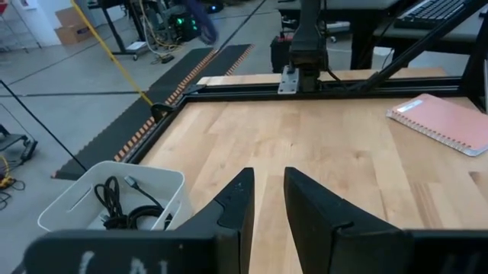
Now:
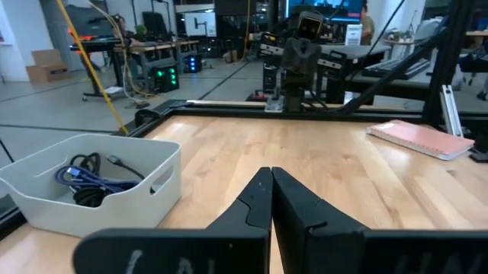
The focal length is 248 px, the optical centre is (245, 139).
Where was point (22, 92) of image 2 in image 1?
[58, 57]
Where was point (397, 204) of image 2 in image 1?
[400, 221]
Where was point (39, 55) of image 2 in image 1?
[62, 16]
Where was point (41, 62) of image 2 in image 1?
[66, 23]
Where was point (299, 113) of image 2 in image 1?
[314, 92]
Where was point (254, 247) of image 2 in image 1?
on the gripper
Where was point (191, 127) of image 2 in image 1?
[204, 119]
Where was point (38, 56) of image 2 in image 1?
[62, 17]
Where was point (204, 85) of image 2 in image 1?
[227, 27]
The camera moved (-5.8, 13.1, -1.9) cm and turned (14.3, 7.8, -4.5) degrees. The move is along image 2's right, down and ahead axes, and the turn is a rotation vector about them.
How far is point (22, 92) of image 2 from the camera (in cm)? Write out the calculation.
Match in image 1: (58, 57)
Lens distortion: small
Without the rotation = (58, 57) rotated by (-14.3, -7.8, 4.5) degrees = (18, 100)
Shift in y = 100 - 92 = 8 px, too small to triangulate
Depth by eye ≈ 473.7 cm
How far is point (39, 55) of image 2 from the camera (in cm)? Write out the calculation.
Match in image 1: (62, 16)
Lens distortion: small
Without the rotation = (62, 16) rotated by (-14.3, -7.8, 4.5) degrees = (34, 62)
Shift in y = 62 - 55 = 7 px, too small to triangulate
Depth by eye ≈ 521.0 cm
